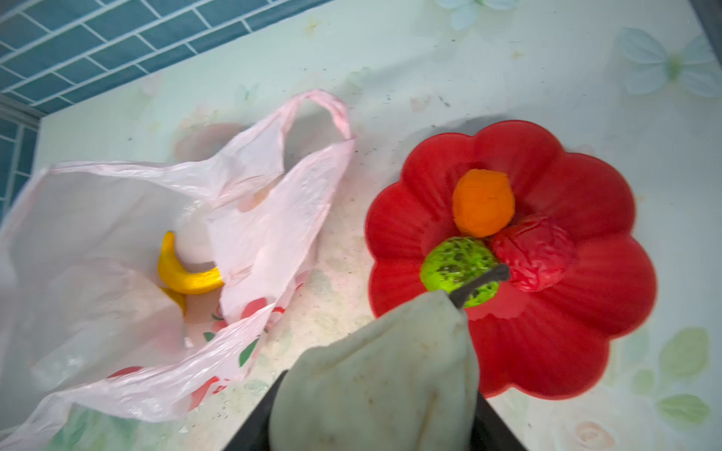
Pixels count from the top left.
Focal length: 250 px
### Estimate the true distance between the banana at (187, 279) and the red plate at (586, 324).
0.476 m

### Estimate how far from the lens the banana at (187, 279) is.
0.361 m

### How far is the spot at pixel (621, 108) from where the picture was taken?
0.290 m

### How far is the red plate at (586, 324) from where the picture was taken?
0.235 m

